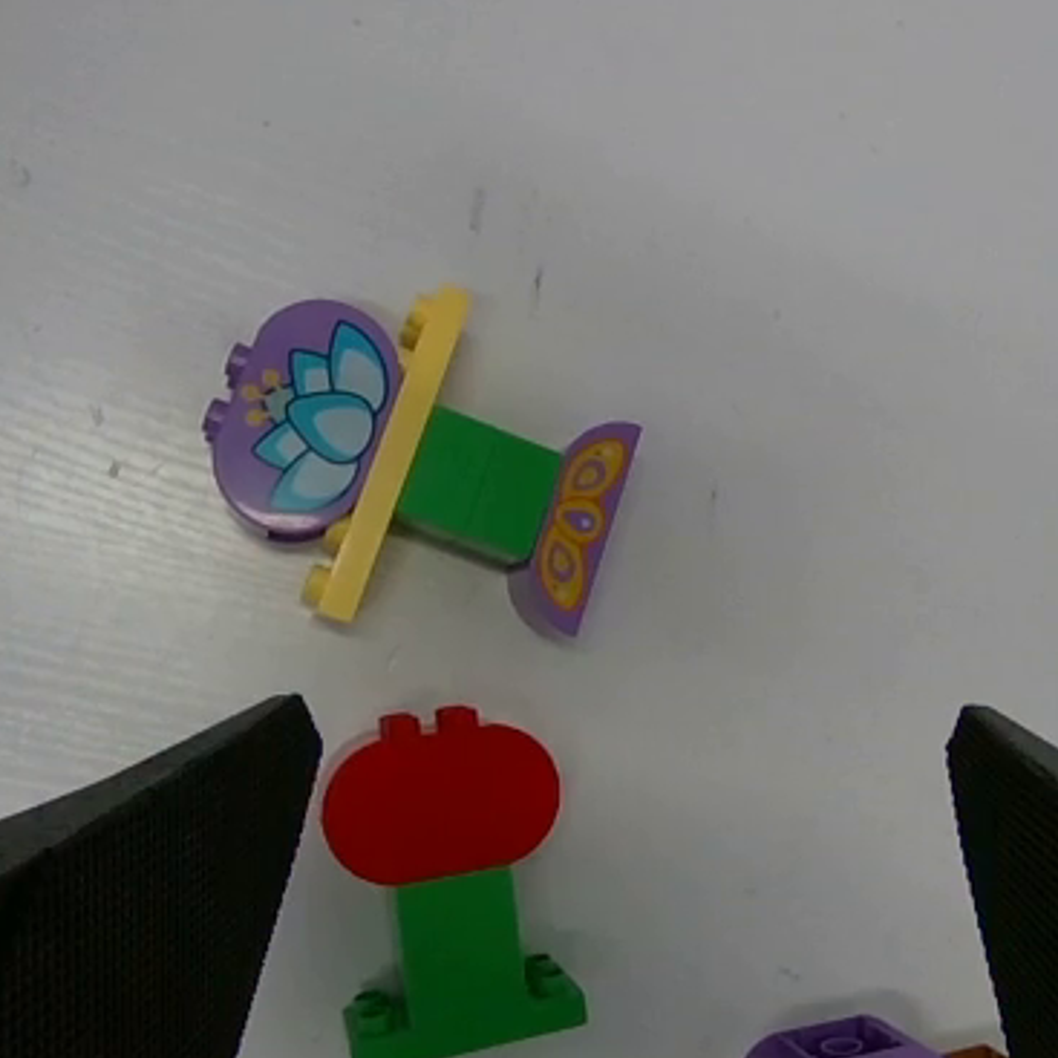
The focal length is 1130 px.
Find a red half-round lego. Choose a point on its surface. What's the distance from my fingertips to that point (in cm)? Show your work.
Where the fingertips would meet: pixel (625, 724), depth ≈ 14.9 cm
Red half-round lego: pixel (454, 799), depth ≈ 30.1 cm
Forward = object depth - fingertip depth = 30.1 - 14.9 = 15.2 cm
Right of the fingertips ≈ -5.2 cm
Down from the fingertips ≈ 3.8 cm
Distance = √(forward² + right² + down²) = √(15.2² + (-5.2)² + 3.8²) = 16.5 cm
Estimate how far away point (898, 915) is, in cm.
38.0
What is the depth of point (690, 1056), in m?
0.353
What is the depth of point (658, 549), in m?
0.358
